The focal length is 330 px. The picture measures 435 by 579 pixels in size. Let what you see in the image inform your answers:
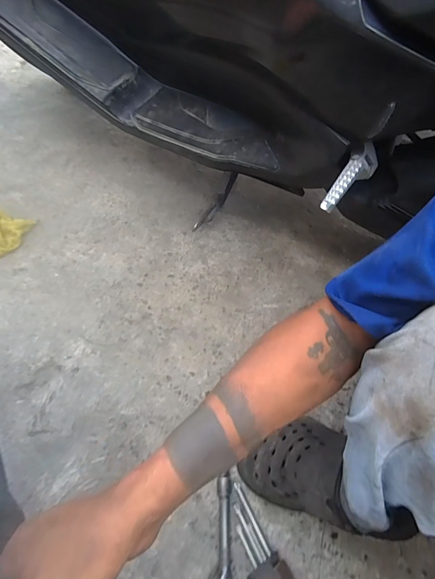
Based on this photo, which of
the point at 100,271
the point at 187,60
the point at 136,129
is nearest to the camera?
the point at 187,60

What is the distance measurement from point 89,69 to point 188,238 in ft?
1.283

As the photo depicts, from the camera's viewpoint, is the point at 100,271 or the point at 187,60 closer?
the point at 187,60

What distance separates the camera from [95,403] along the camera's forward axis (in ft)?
2.143

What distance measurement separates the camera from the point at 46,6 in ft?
1.986

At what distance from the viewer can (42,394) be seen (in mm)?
672

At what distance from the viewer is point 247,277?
0.726 m

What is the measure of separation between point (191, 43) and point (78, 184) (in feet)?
1.654

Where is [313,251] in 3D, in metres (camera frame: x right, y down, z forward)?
(0.226, -0.094, 0.733)

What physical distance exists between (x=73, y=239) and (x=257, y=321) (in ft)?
1.504

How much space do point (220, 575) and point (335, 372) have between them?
14.43 inches

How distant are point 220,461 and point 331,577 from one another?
361 mm

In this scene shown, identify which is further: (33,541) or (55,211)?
(55,211)

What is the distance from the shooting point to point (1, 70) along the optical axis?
1.146 m

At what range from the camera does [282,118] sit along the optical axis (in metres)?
0.466

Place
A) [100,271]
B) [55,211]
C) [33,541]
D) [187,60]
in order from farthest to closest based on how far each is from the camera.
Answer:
[55,211]
[100,271]
[187,60]
[33,541]

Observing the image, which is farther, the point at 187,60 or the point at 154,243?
the point at 154,243

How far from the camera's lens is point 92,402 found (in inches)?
25.78

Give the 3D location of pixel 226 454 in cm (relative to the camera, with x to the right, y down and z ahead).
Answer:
(1.3, 12.7, 30.0)

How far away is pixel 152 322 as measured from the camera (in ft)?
2.323

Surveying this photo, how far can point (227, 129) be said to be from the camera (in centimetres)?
61.5

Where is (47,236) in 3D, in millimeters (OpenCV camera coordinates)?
(-367, -135, 826)

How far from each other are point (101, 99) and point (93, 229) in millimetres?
286
